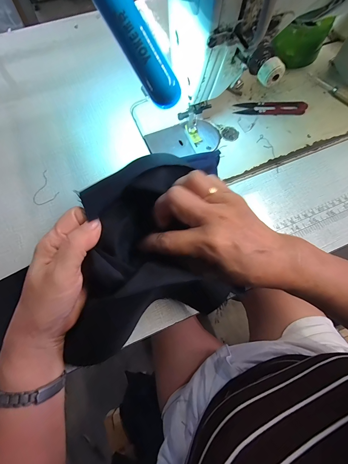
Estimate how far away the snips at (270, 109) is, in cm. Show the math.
Opposite edges: (233, 107), (308, 107)
True size ≈ 10.8 cm
Apparent size = 308 - 233 = 75 px
Focal length ≈ 240 px
Depth = focal length * true size / apparent size = 240 * 10.8 / 75 = 34.6 cm
